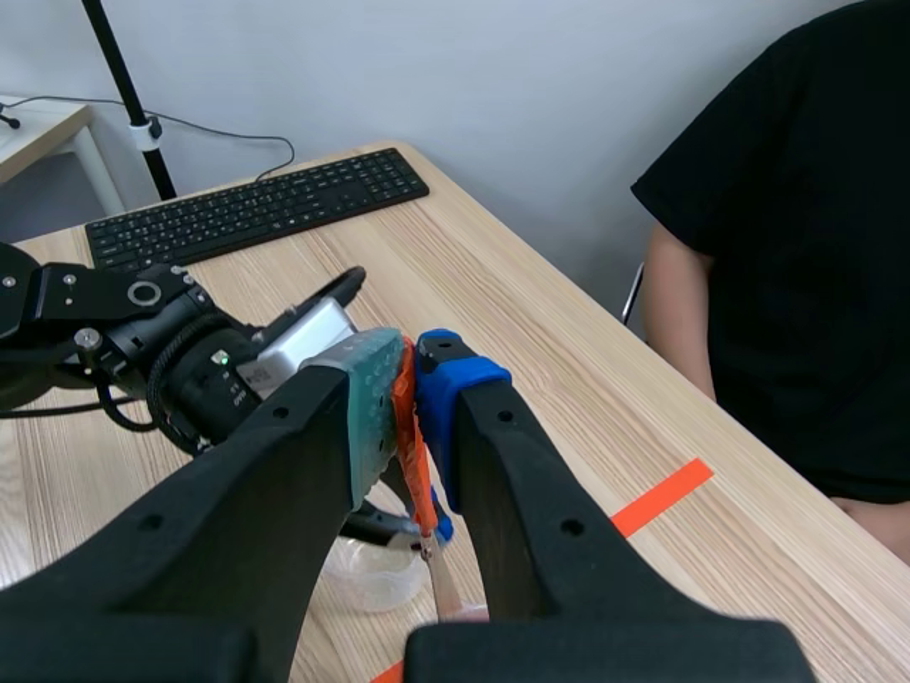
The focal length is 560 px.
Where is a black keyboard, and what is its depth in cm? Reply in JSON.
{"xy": [196, 228], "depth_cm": 68.7}
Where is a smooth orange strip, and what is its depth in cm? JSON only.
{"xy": [697, 473], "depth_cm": 49.0}
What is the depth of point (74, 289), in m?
0.28
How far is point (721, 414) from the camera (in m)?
0.54
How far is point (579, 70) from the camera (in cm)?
77.5
